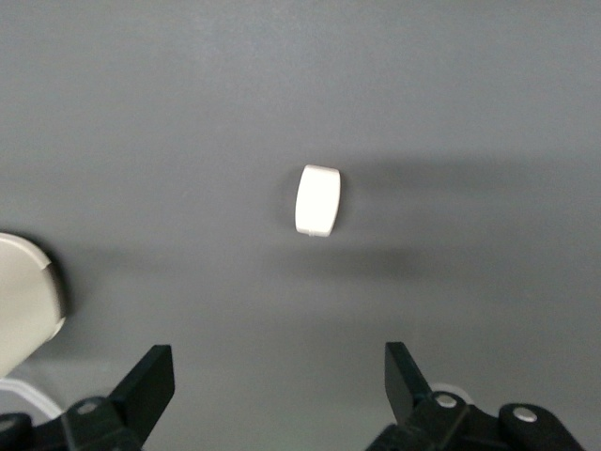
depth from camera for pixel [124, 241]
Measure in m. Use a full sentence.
Seen from the camera, pixel [124, 241] lies at a depth of 0.40 m.
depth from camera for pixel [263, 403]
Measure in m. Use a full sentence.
Seen from the camera, pixel [263, 403] lies at a depth of 0.47 m.
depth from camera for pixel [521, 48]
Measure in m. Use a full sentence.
Seen from the camera, pixel [521, 48] lies at a depth of 0.30 m.
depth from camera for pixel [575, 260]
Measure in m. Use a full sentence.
Seen from the camera, pixel [575, 260] lies at a depth of 0.37 m.
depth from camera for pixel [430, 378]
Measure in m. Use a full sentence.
Seen from the camera, pixel [430, 378] lies at a depth of 0.43 m.
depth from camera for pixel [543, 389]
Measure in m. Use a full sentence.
Seen from the camera, pixel [543, 389] lies at a depth of 0.43 m.
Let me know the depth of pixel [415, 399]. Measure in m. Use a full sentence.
Looking through the camera, pixel [415, 399] is about 0.11 m away.
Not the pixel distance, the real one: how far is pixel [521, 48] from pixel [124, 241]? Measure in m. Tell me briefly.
Straight-line distance, pixel [521, 48] to pixel [124, 241]: 0.42 m.
